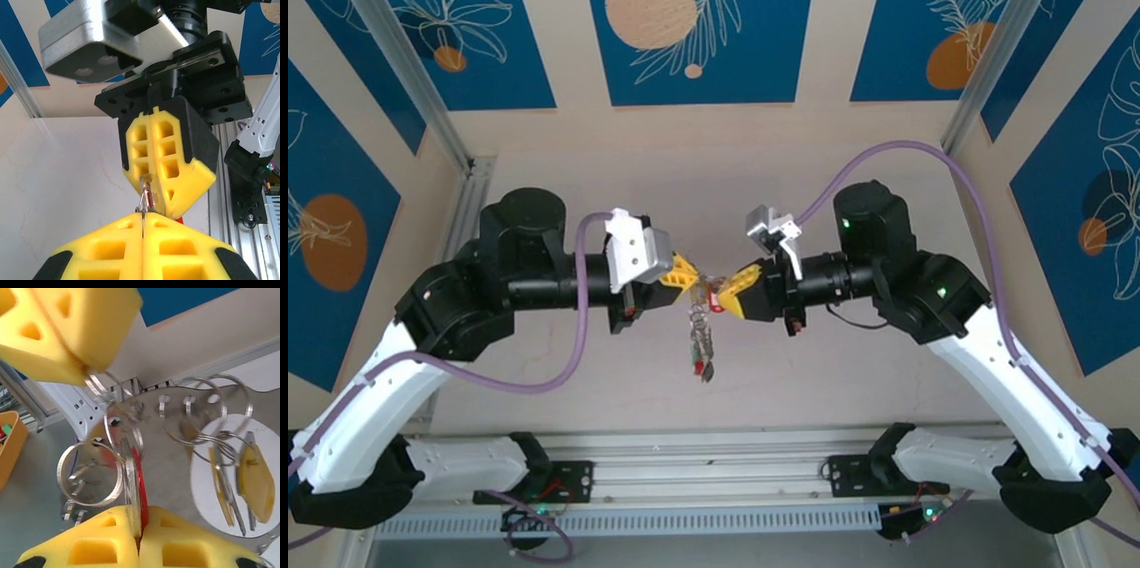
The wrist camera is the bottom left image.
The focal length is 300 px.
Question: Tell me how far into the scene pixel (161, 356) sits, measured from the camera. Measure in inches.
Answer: Pixel (161, 356) sits about 30.8 in away.

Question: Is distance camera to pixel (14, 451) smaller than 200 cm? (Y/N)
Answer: Y.

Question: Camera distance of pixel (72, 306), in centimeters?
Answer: Roughly 7.6 cm from the viewpoint.

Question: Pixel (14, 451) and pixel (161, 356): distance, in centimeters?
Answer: 45.1 cm

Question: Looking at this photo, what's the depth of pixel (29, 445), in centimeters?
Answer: It's roughly 80.6 cm from the lens.

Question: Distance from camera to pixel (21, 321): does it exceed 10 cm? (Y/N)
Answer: N.

